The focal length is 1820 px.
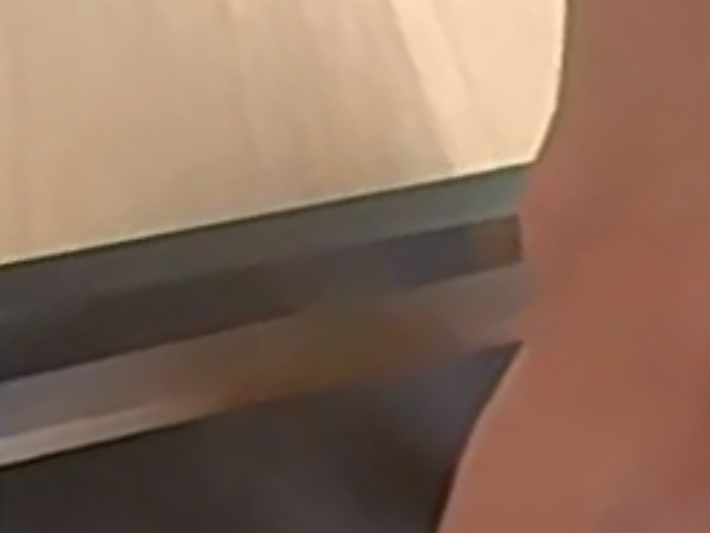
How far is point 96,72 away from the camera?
0.44 m

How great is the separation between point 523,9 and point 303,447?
572 mm

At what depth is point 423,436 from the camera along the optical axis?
1.03 meters

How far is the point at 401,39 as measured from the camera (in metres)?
0.44

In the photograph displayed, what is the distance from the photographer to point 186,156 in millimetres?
415

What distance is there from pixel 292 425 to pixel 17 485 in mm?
152

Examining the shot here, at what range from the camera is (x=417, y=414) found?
3.372ft

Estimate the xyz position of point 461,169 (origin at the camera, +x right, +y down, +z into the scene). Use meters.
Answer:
(0.024, -0.022, 0.411)

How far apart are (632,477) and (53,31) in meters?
0.27

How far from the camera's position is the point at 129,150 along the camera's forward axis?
0.42 m

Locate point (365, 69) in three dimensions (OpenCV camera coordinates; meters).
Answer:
(0.003, -0.047, 0.437)

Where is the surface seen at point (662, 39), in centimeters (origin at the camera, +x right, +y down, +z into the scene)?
(3.8, -2.8, 22.9)

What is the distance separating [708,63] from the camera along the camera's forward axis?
0.736 ft

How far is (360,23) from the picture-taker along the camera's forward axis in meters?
0.45

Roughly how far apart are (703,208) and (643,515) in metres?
0.04

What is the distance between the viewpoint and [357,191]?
40.8 centimetres
